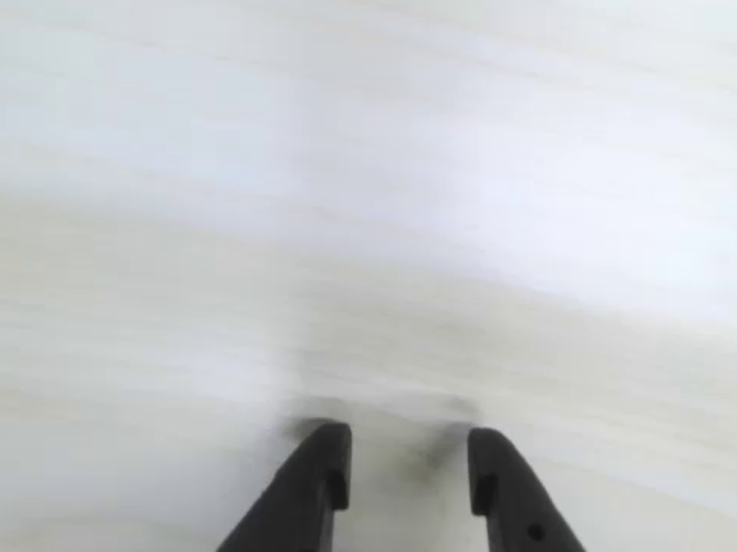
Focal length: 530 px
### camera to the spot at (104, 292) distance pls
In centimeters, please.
12.3 centimeters

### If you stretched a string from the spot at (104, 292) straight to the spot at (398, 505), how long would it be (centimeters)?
8.5 centimeters

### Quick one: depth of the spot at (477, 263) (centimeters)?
12.3 centimeters

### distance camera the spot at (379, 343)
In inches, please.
4.8 inches

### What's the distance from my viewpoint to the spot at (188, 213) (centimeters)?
12.1 centimeters

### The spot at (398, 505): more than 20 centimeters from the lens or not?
no

